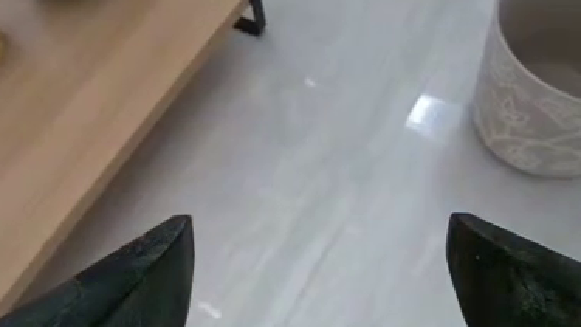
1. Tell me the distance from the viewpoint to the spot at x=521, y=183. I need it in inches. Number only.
12.2
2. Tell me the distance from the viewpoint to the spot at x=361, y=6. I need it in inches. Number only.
15.2
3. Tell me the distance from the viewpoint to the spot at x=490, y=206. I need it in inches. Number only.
12.0
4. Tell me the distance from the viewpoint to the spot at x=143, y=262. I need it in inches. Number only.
3.2
